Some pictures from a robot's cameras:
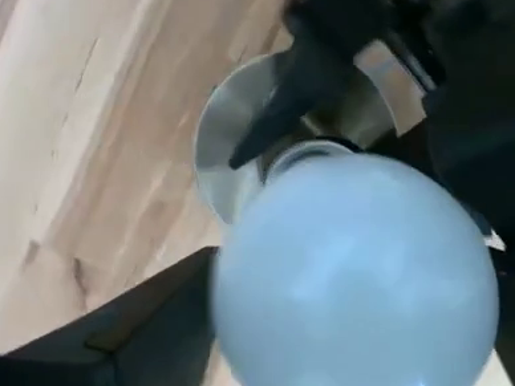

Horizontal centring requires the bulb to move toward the left.
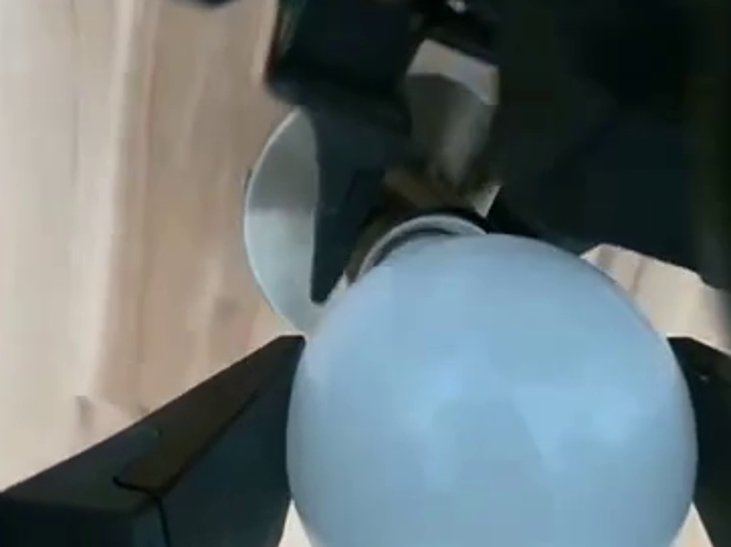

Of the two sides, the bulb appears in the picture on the right.
